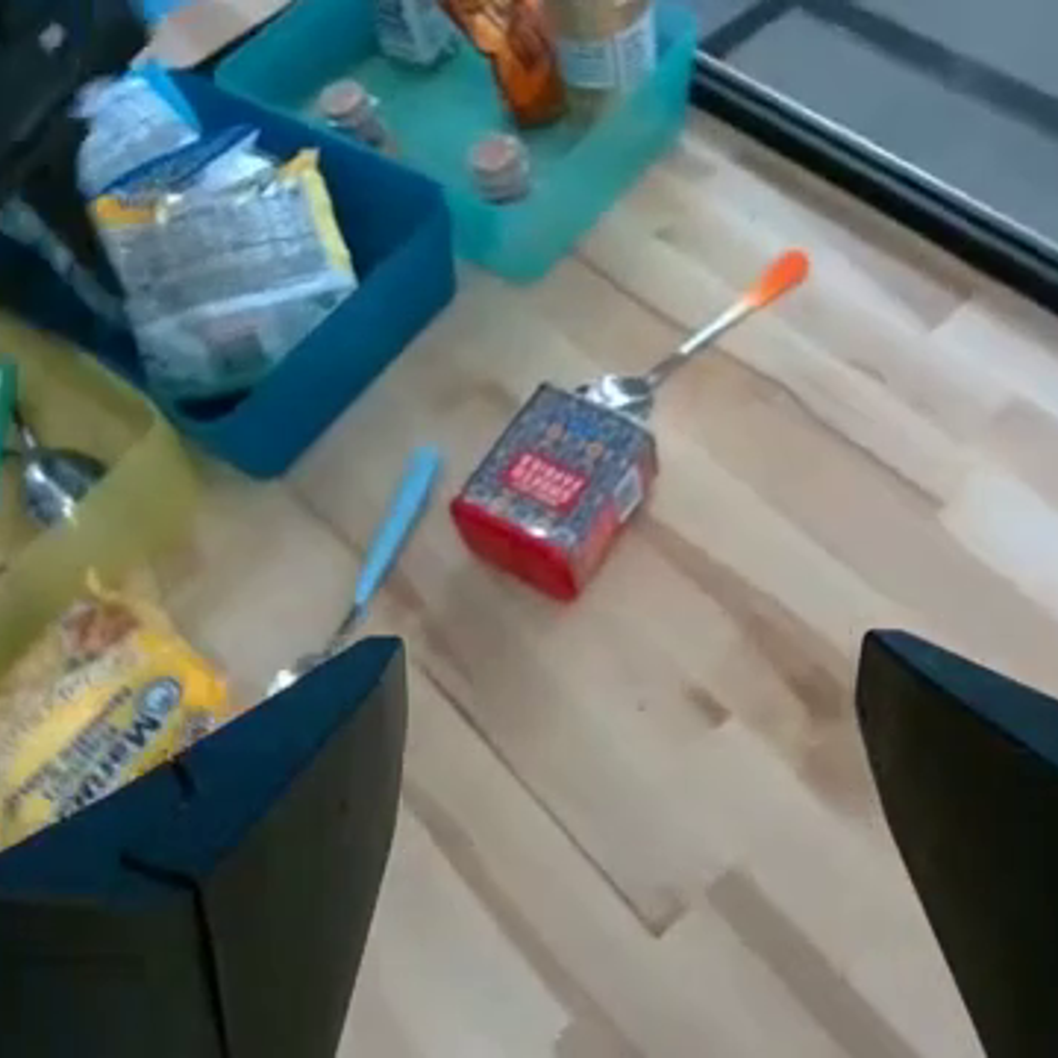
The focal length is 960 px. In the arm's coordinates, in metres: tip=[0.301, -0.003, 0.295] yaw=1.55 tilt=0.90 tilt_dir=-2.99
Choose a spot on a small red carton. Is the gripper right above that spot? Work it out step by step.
Small red carton: pixel (551, 498)
Where the gripper would land: (761, 958)
Offset right in the image ~ -0.073 m
Offset up in the image ~ 0.189 m
Image right, in the arm's axes = (cos(yaw), sin(yaw)) = (cos(1.55), sin(1.55)) = (0.021, 1.000)
Image up, in the arm's axes = (-sin(yaw), cos(yaw)) = (-1.000, 0.021)
Move = offset right * image right + offset up * image up = -0.073 * (0.021, 1.000) + 0.189 * (-1.000, 0.021) = (-0.191, -0.069) m
New position = tip + move = (0.301, -0.003) + (-0.191, -0.069) = (0.110, -0.072) m
Length of the move = sqrt((-0.191)**2 + (-0.069)**2) = 0.203 m
Lined up (within 0.02 m)? 0.203 >= 0.02, so no
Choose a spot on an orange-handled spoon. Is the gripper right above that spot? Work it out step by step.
Orange-handled spoon: pixel (621, 392)
Where the gripper would land: (761, 958)
Offset right in the image ~ -0.044 m
Offset up in the image ~ 0.268 m
Image right, in the arm's axes = (cos(yaw), sin(yaw)) = (cos(1.55), sin(1.55)) = (0.021, 1.000)
Image up, in the arm's axes = (-sin(yaw), cos(yaw)) = (-1.000, 0.021)
Move = offset right * image right + offset up * image up = -0.044 * (0.021, 1.000) + 0.268 * (-1.000, 0.021) = (-0.269, -0.038) m
New position = tip + move = (0.301, -0.003) + (-0.269, -0.038) = (0.032, -0.041) m
Length of the move = sqrt((-0.269)**2 + (-0.038)**2) = 0.272 m
Lined up (within 0.02 m)? 0.272 >= 0.02, so no
